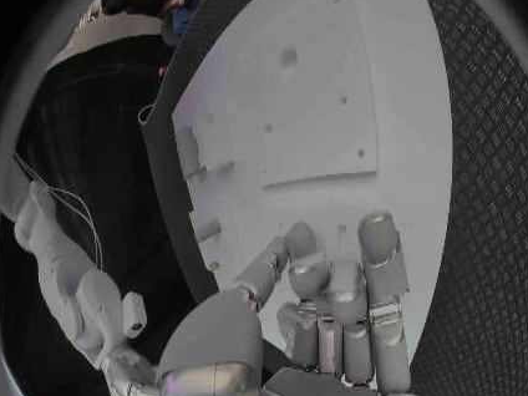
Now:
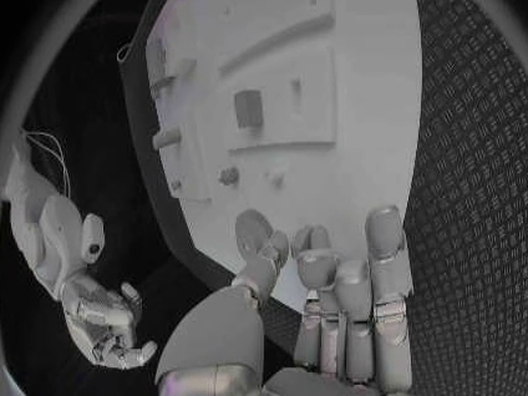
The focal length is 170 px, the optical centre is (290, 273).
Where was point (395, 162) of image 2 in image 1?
[419, 290]
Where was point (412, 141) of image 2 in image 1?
[434, 275]
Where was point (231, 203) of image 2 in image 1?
[272, 293]
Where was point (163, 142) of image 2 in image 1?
[203, 236]
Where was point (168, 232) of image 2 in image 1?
[195, 290]
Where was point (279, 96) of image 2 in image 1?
[326, 230]
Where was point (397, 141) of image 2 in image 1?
[422, 275]
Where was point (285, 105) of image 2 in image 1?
[332, 239]
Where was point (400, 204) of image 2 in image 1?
[421, 316]
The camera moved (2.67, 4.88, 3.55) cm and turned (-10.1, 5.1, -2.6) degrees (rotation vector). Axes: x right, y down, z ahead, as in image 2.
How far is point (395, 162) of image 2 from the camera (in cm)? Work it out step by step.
Match in image 1: (419, 290)
Lens distortion: too large to triangulate
Depth: about 8.3 cm
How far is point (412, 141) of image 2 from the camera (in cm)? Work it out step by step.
Match in image 1: (434, 275)
Lens distortion: too large to triangulate
Depth: about 7.1 cm
